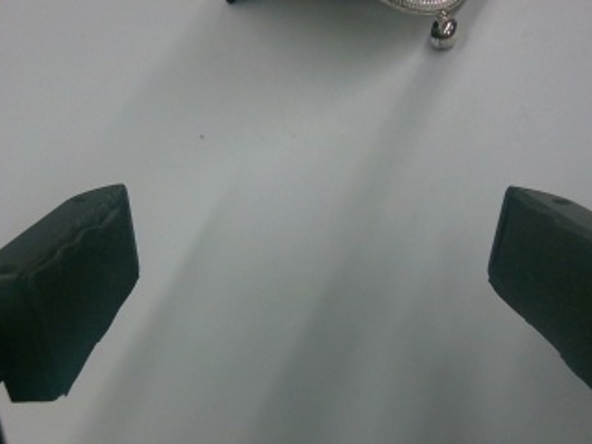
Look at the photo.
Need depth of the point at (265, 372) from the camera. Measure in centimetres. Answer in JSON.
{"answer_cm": 13}
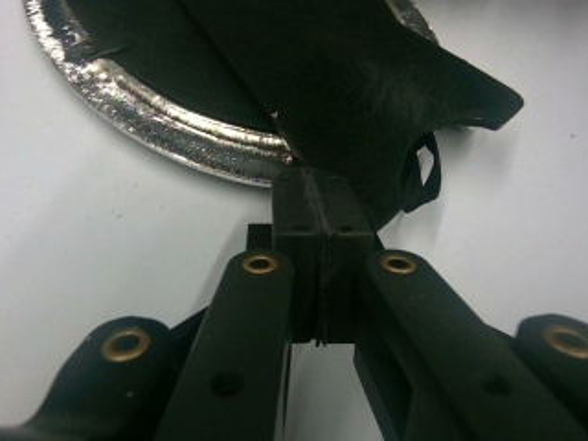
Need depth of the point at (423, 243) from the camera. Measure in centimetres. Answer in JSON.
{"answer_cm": 12}
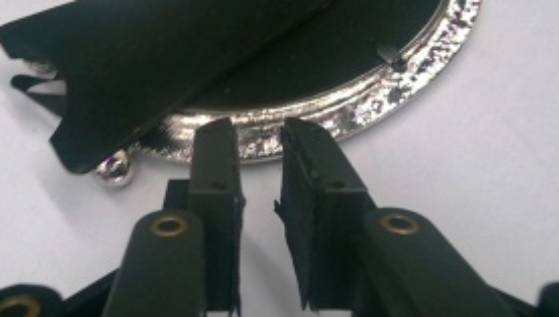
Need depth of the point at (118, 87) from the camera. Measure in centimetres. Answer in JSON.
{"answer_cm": 13}
